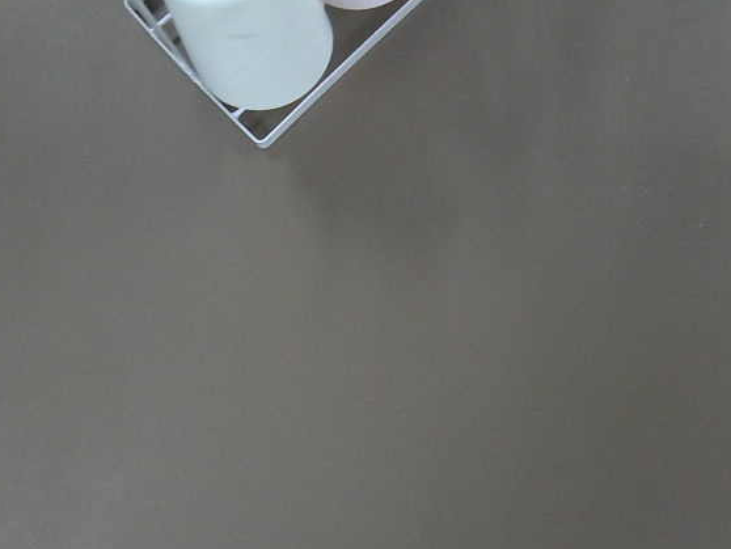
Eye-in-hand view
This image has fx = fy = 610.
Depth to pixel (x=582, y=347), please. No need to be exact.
Around 37 centimeters.
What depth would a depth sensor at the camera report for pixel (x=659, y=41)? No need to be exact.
The depth is 38 centimeters.
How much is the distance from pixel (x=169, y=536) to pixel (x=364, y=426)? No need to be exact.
My estimate is 13 centimeters.
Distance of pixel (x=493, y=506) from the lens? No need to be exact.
Roughly 36 centimeters from the viewpoint.
